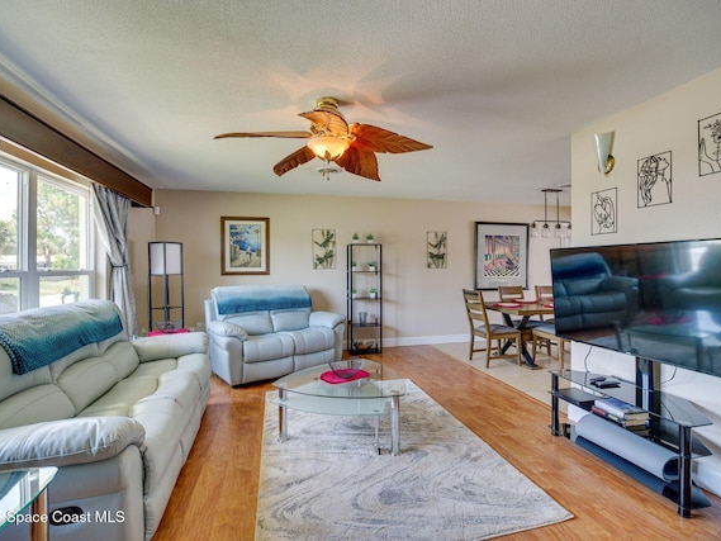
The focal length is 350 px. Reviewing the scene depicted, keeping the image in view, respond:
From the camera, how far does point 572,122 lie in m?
2.55

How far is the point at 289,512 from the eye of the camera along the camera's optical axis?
5.77 ft

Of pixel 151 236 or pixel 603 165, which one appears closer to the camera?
pixel 603 165

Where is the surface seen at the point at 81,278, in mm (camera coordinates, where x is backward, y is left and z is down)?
(-3406, 2724, 75)

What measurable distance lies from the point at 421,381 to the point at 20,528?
3.13 metres

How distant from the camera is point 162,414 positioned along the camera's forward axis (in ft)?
6.15

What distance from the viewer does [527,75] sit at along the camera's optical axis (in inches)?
75.3

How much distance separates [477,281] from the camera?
5.73 metres

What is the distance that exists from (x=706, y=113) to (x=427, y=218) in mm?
3753

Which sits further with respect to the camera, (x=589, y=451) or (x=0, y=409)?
(x=589, y=451)

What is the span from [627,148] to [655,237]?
0.64m

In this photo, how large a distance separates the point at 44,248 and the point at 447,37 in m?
3.33

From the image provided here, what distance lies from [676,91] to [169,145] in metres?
3.62

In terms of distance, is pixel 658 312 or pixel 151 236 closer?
pixel 658 312

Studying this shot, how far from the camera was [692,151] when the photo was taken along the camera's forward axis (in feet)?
6.57

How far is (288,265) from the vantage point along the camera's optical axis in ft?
16.7

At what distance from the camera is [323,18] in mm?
1462

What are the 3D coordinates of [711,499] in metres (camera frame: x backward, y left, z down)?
(-1.87, -1.89, 1.23)

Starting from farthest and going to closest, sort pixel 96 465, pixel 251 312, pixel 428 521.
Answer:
1. pixel 251 312
2. pixel 428 521
3. pixel 96 465

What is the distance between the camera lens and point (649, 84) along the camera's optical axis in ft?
6.63

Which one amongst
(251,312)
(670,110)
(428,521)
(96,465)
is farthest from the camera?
(251,312)

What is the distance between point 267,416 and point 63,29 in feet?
8.89

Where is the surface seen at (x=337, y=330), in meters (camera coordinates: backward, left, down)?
(-4.31, 0.28, 0.74)
